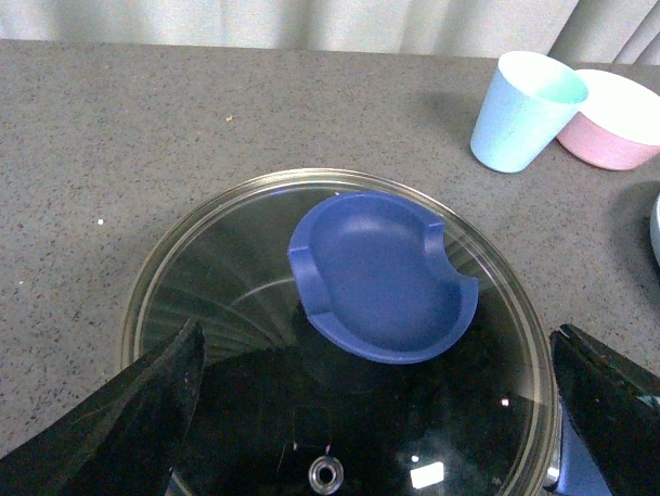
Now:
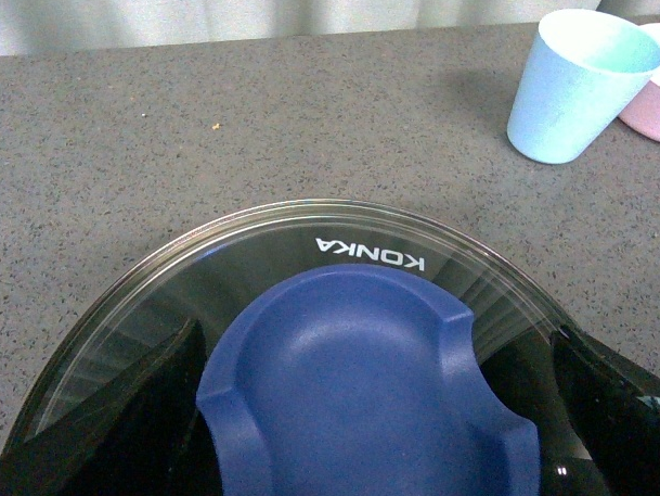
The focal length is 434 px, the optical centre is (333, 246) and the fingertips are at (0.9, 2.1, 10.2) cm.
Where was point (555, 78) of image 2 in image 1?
[508, 103]
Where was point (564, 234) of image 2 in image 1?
[510, 227]
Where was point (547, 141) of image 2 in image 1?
[500, 153]
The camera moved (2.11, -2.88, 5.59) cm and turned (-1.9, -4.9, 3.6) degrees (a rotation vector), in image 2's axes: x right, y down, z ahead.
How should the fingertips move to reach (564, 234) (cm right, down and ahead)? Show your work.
In image 1: (510, 227)
Lens distortion: small
Corrected for the turn = (510, 227) rotated by (1.9, 4.9, -3.6) degrees = (553, 199)
Shift in y = 199 - 234 = -35 px
Pixels from centre = 199 - 246 = -47 px
Depth = (focal length * move down - pixels from centre * move ahead) / shift = (434 * (-2.88) - (-47) * 5.59) / (-35) = (-1249.92 - (-262.73)) / (-35) = -987.19 / (-35) = 28.2 cm
Right of the camera = (x - centre x) * depth / focal length = (564 - 333) * 28.2 / 434 = 15.0 cm
Down from the camera = (y - centre y) * depth / focal length = (234 - 246) * 28.2 / 434 = -0.8 cm
From the fingertips = (right, down, depth) - fingertips = (15.0, -0.8, 28.2) - (0.9, 2.1, 10.2) = (14.1, -2.9, 18.0) cm
Would closing now pinch that exact spot? no
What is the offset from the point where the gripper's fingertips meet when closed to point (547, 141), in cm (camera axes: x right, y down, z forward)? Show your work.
In image 1: (500, 153)
Lens distortion: small
Corrected for the turn = (500, 153) rotated by (1.9, 4.9, -3.6) degrees = (539, 122)
Shift in y = 122 - 141 = -19 px
Pixels from centre = 122 - 246 = -124 px
Depth = (focal length * move down - pixels from centre * move ahead) / shift = (434 * (-2.88) - (-124) * 5.59) / (-19) = (-1249.92 - (-693.16)) / (-19) = -556.76 / (-19) = 29.3 cm
Right of the camera ~ 14.6 cm
Down from the camera ~ -7.1 cm
From the fingertips = (right, down, depth) - fingertips = (14.6, -7.1, 29.3) - (0.9, 2.1, 10.2) = (13.7, -9.2, 19.1) cm
Would closing now pinch that exact spot? no
